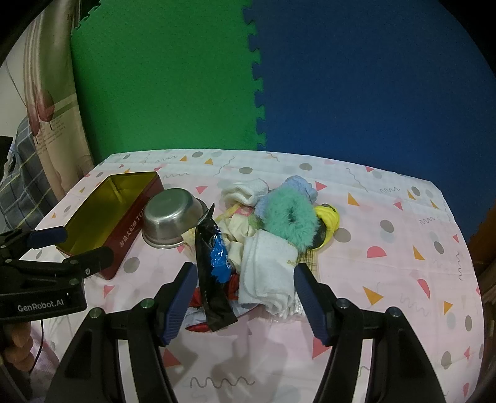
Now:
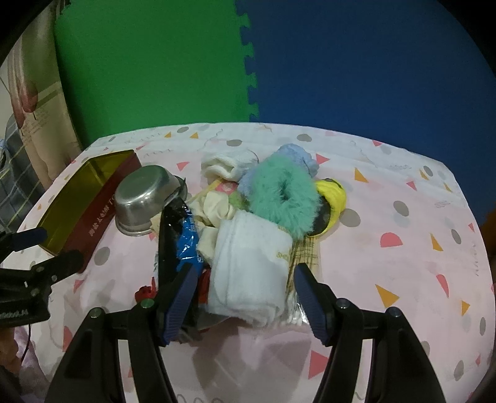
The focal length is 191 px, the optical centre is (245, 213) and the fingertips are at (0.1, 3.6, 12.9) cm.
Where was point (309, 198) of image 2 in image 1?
[310, 221]
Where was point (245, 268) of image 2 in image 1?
[266, 271]
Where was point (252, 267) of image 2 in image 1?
[271, 270]
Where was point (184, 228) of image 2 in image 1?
[216, 243]
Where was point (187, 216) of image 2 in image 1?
[217, 233]
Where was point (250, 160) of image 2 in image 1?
[262, 189]
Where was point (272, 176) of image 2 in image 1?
[282, 204]
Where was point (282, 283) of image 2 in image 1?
[292, 281]
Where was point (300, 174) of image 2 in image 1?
[303, 202]
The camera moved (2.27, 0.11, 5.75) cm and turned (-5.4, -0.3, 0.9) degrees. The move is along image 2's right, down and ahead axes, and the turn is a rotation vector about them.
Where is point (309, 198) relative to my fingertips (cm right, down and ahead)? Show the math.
Same point in image 1: (310, 221)
Lens distortion: small
Without the rotation = (310, 221) rotated by (5.4, 0.3, -0.9) degrees = (311, 202)
Parallax in y = 202 − 198 = 4 px, too small to triangulate
Depth by eye ≈ 18.2 cm
Right of the camera ≈ 6.4 cm
Down from the camera ≈ -1.4 cm
From the fingertips = (right, down, depth) − fingertips = (6.4, -1.4, 18.2) − (0.1, 3.6, 12.9) = (6.3, -5.0, 5.3) cm
Between the fingers? no
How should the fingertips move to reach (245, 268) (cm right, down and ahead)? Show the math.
Same point in image 1: (266, 271)
Lens distortion: too large to triangulate
Depth by eye ≈ 12.8 cm
Right of the camera = (x − centre x) × depth / focal length = (245 − 245) × 12.8 / 191 = 0.0 cm
Down from the camera = (y − centre y) × depth / focal length = (268 − 213) × 12.8 / 191 = 3.7 cm
From the fingertips = (right, down, depth) − fingertips = (0.0, 3.7, 12.8) − (0.1, 3.6, 12.9) = (-0.1, 0.1, -0.1) cm
Between the fingers? yes
